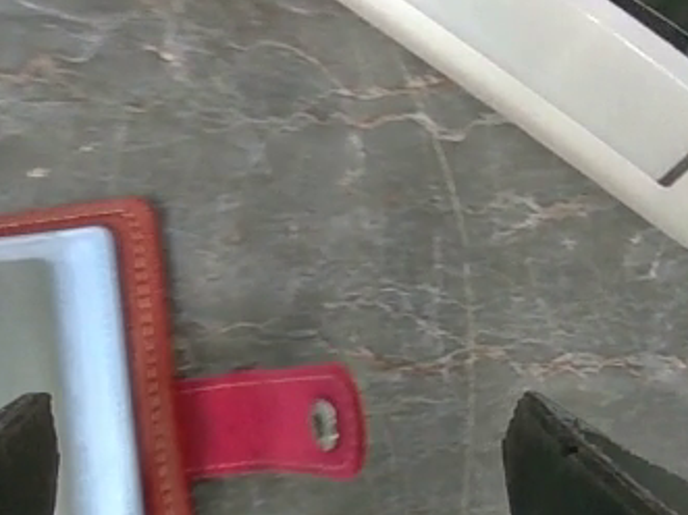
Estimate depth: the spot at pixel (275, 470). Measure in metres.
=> Approx. 0.195 metres.
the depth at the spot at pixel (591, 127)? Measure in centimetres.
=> Approx. 17.2 centimetres.
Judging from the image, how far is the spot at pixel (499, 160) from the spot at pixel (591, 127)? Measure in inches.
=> Approx. 1.4 inches.
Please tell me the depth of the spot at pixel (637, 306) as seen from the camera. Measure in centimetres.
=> Approx. 20.6 centimetres.
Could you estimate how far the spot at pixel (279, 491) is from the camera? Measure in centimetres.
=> Approx. 19.5 centimetres.
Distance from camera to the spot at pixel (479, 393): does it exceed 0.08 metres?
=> Yes.
